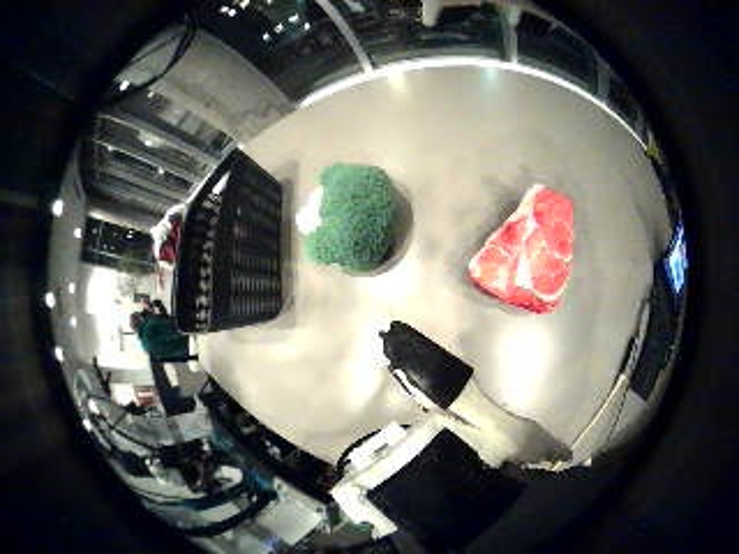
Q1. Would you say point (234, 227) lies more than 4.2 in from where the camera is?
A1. Yes

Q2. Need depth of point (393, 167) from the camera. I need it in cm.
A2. 26 cm

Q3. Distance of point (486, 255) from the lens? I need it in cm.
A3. 14 cm

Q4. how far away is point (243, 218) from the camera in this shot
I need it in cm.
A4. 24 cm

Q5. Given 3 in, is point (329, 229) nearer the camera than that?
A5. No

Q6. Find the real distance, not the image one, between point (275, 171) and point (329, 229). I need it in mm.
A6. 367 mm

